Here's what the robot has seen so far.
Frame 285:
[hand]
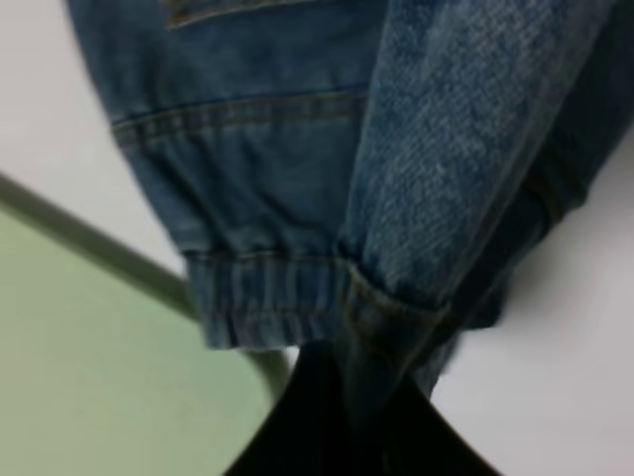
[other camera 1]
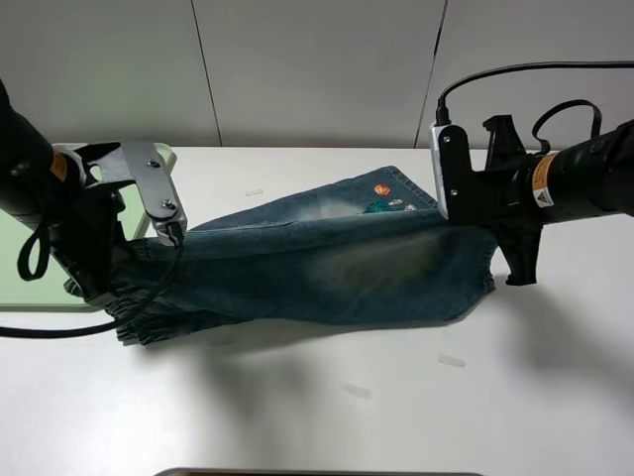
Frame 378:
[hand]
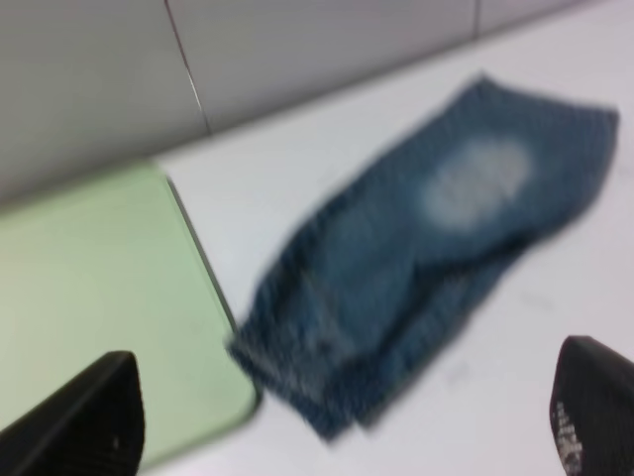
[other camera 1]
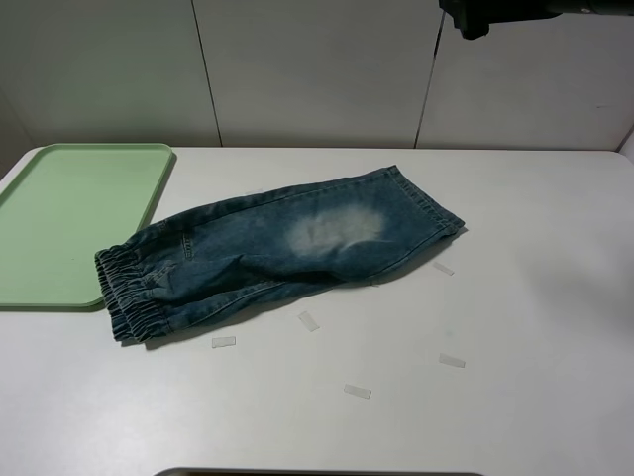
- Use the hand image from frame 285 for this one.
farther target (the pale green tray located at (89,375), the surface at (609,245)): The pale green tray located at (89,375)
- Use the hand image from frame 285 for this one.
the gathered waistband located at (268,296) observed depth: 239 millimetres
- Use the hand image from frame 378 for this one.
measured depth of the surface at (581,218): 487 millimetres
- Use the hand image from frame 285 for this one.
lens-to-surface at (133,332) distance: 272 millimetres
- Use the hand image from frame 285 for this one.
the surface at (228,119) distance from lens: 229 millimetres
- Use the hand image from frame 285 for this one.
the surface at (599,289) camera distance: 218 millimetres
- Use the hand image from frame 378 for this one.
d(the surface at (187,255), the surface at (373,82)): 277 millimetres
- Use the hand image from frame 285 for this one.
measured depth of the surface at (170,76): 229 millimetres
